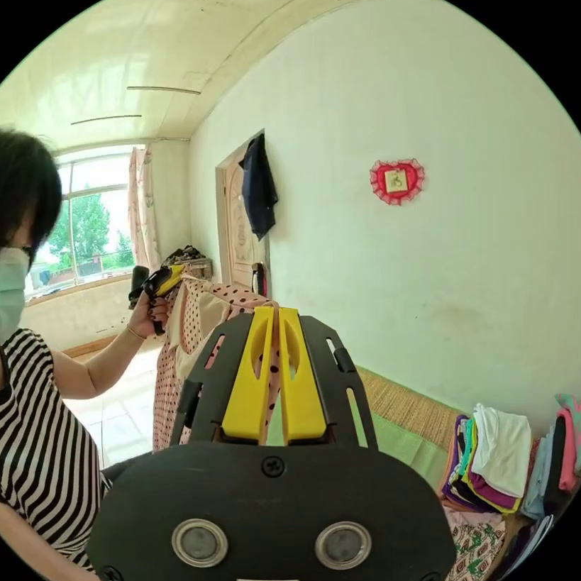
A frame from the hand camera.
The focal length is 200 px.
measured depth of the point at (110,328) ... 2.412 meters
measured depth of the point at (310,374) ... 0.075 meters
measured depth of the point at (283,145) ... 1.295 meters
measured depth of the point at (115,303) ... 2.451 meters
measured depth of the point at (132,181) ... 2.193 meters
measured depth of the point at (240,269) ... 2.187 meters
